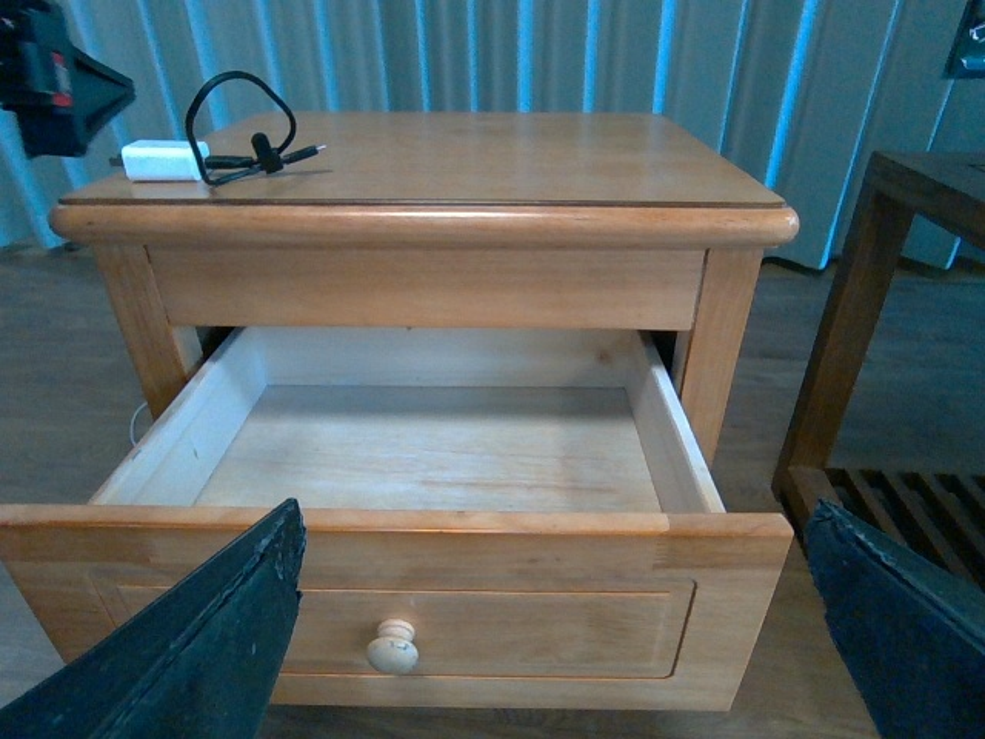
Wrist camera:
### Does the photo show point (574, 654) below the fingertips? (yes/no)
Yes.

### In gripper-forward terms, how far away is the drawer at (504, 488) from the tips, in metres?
Estimated 0.271 metres.

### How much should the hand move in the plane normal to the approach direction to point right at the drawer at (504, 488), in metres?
Shift 0.001 metres left and 0.225 metres down.

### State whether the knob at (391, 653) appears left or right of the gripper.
Pretty sure it's left.

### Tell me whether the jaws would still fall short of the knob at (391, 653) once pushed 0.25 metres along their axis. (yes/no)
No.

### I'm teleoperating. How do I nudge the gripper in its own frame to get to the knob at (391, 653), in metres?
Move 0.057 metres left, 0.189 metres down and 0.109 metres forward.

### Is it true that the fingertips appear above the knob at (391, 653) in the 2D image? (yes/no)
Yes.

